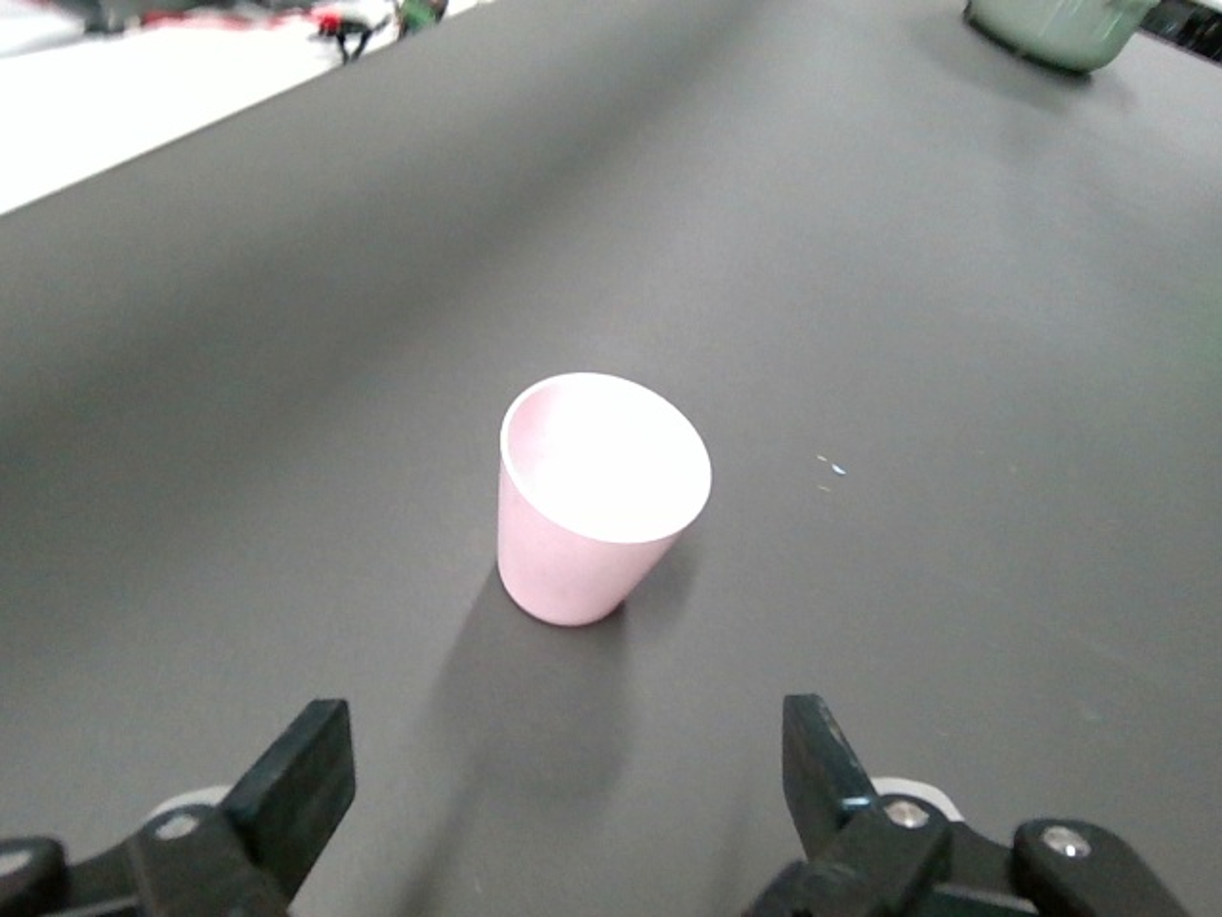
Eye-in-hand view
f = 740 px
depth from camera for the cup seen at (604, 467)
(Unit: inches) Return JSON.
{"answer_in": 12.0}

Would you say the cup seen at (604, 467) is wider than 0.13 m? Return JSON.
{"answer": false}

